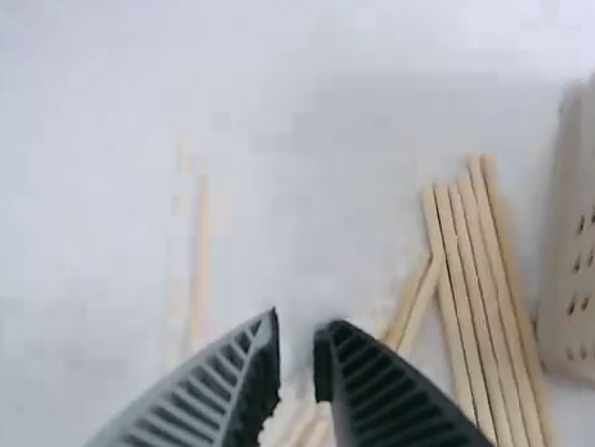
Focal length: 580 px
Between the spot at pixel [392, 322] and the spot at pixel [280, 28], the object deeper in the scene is the spot at pixel [280, 28].
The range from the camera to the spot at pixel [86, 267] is 30.5 centimeters.
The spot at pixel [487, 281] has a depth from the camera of 27.1 centimeters.
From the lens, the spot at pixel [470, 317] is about 27.0 centimeters away.
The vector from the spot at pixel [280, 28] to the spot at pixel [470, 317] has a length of 18.4 centimeters.
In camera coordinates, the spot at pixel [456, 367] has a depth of 26.3 centimeters.
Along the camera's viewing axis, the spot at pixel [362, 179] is 30.1 centimeters out.
